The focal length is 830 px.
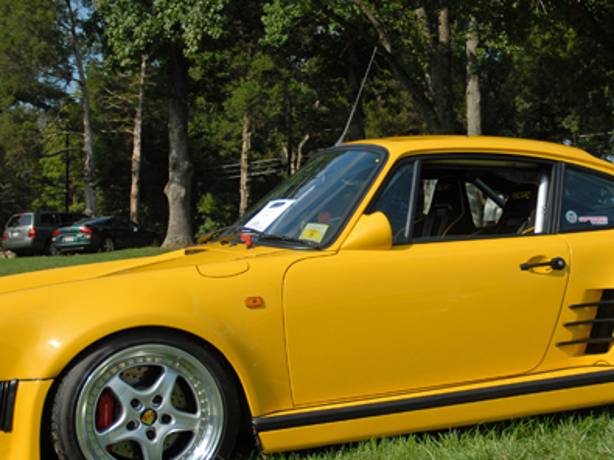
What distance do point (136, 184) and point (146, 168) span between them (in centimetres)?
908

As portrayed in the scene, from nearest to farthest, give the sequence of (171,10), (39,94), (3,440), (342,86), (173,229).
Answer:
1. (3,440)
2. (171,10)
3. (173,229)
4. (342,86)
5. (39,94)

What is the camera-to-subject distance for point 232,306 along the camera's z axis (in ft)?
11.0

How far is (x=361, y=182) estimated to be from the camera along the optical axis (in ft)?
12.4

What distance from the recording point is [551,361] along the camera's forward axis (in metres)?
3.77

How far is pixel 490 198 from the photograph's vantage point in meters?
4.45

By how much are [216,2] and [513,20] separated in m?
6.45

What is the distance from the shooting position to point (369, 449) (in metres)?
3.47

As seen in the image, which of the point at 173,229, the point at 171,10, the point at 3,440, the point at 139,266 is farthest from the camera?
the point at 173,229

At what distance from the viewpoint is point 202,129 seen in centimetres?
5251

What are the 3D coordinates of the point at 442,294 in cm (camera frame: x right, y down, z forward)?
(59, 28, 356)

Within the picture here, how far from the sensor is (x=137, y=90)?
44.1 metres

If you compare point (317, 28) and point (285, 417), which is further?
point (317, 28)

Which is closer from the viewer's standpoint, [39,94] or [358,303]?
[358,303]

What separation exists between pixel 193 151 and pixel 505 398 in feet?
168

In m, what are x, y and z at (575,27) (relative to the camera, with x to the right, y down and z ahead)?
(6.02, -4.53, 18.46)

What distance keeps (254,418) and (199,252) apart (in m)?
1.01

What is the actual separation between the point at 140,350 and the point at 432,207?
6.00 feet

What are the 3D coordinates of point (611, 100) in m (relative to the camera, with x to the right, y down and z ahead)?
(7.62, -3.25, 20.47)

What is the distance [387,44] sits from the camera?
20741 mm

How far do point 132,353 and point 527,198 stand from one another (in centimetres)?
217

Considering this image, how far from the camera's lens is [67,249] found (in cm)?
2816

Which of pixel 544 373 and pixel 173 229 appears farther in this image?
pixel 173 229
